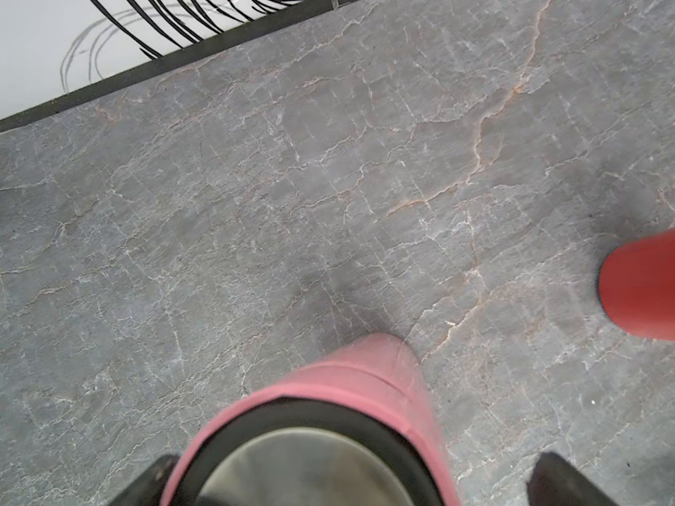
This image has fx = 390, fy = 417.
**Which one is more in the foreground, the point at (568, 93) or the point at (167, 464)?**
Closer: the point at (167, 464)

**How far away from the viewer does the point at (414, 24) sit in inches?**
Somewhere near 12.6 in.

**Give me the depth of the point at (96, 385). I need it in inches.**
Around 12.9 in.

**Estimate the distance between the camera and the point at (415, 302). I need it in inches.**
The camera is 11.5 in from the point at (415, 302).

